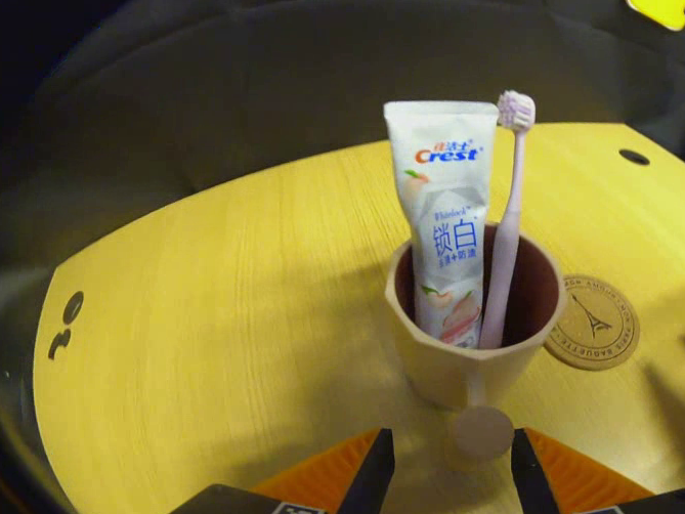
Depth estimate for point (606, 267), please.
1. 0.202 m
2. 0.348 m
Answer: 1
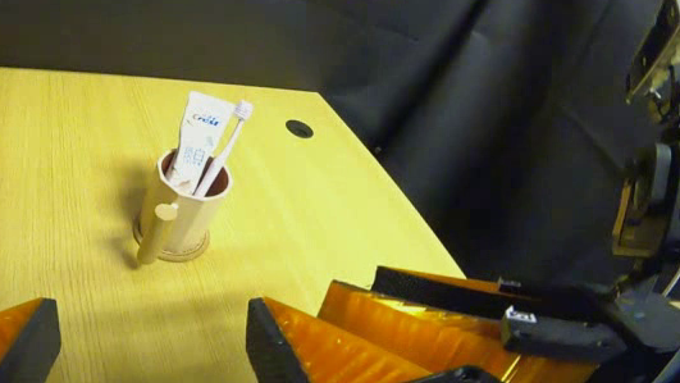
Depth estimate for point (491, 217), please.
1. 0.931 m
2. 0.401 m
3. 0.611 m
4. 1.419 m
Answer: 1
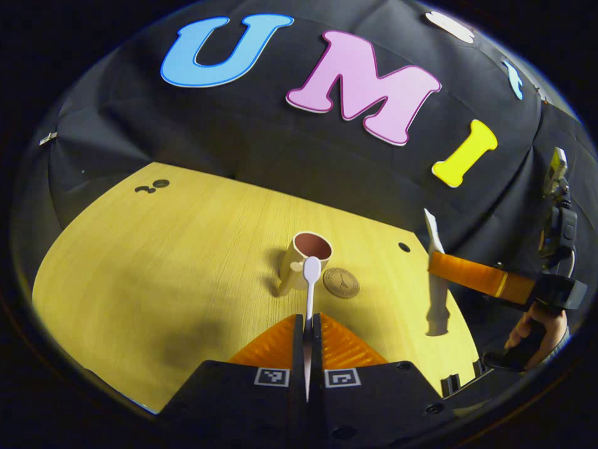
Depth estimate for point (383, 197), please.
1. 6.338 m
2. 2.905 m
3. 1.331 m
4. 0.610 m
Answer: 4
